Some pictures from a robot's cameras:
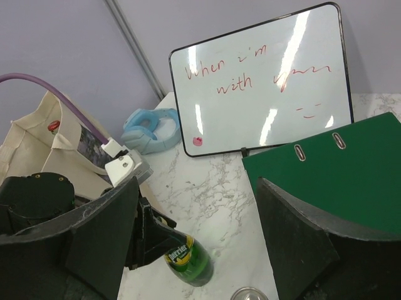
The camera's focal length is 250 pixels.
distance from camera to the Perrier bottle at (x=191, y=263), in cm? roughly 40.0 centimeters
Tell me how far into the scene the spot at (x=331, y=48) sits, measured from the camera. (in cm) roughly 53.1 centimeters
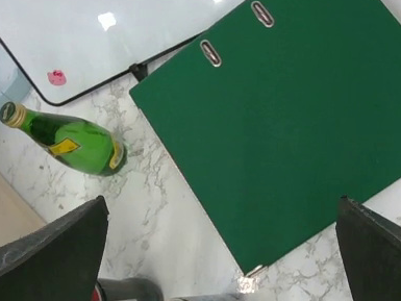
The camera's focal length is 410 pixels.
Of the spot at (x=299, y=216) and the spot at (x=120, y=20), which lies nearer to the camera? the spot at (x=299, y=216)
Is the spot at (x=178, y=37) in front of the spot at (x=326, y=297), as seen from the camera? no
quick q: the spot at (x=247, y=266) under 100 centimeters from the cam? yes
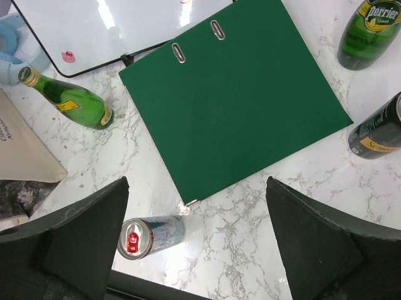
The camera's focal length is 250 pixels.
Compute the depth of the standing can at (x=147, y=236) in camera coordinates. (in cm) roughly 30.9 centimeters
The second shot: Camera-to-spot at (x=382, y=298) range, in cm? roughly 10.3 centimeters
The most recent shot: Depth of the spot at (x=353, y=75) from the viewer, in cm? roughly 41.8 centimeters
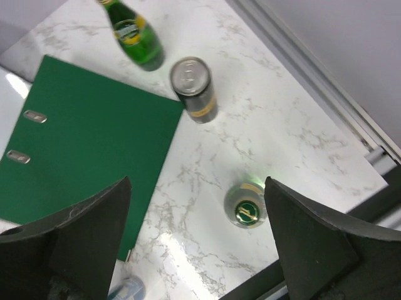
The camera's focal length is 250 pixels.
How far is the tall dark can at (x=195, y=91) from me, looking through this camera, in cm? roughly 31.6 centimeters
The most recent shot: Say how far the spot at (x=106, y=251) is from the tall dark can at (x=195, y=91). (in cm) roughly 24.2 centimeters
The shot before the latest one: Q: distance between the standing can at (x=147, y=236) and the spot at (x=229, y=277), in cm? roughly 17.4 centimeters
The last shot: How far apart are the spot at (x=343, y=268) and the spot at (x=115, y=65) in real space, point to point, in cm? roughly 53.8 centimeters
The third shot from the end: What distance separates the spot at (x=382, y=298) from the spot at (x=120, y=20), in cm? roughly 56.0 centimeters
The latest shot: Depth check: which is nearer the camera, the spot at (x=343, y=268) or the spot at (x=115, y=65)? the spot at (x=343, y=268)
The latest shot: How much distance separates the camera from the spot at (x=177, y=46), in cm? roughly 49.1 centimeters
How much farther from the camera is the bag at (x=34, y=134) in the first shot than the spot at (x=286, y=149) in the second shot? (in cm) 11.9 centimeters
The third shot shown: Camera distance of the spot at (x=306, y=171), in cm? roughly 40.1 centimeters
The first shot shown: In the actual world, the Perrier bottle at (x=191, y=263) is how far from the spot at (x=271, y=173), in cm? roughly 23.8 centimeters
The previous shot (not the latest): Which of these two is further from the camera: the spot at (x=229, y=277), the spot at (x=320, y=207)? the spot at (x=229, y=277)
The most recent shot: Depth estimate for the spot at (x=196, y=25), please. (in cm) roughly 49.1 centimeters
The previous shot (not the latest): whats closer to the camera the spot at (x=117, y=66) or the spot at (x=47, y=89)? the spot at (x=47, y=89)
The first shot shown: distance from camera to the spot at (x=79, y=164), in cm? roughly 44.8 centimeters
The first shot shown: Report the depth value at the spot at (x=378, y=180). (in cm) roughly 43.6 centimeters
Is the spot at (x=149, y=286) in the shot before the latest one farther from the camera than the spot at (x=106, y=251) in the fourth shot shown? yes
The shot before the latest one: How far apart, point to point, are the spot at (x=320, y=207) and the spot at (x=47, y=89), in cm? roughly 43.3 centimeters
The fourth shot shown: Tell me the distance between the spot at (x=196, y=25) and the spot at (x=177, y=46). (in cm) roughly 5.6 centimeters
